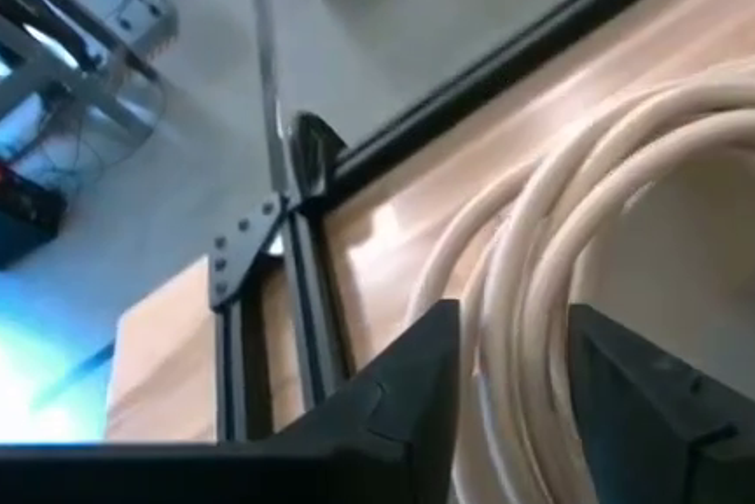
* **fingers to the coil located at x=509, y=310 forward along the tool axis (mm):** 6
